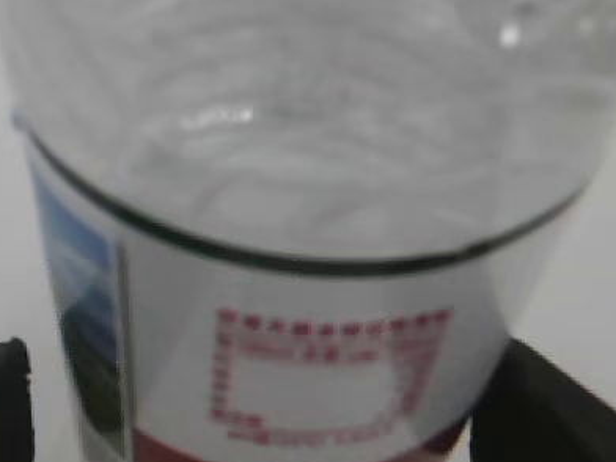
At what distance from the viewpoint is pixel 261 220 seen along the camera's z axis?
0.237 m

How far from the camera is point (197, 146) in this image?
0.252 m

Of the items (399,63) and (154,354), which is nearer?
(154,354)

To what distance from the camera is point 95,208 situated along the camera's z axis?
0.067 metres

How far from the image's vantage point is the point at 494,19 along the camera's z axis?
13.34 inches

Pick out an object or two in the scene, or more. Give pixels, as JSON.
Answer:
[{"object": "Nongfu Spring water bottle", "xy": [286, 250]}]

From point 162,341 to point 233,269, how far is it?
15mm

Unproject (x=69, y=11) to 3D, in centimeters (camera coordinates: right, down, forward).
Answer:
(-9.7, -8.9, 30.6)

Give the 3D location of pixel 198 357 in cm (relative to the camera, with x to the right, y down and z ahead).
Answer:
(-1.1, 1.2, 7.5)

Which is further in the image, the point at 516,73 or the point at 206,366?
the point at 516,73

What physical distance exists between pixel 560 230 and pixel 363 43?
0.374 ft

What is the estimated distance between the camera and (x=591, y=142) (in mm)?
284

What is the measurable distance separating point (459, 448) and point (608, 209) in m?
0.109

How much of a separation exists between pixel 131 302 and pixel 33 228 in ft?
0.537

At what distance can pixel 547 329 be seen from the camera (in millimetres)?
222

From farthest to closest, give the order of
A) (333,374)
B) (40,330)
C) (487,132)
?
(487,132)
(40,330)
(333,374)

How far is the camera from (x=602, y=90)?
12.15 inches

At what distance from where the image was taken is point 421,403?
85 mm
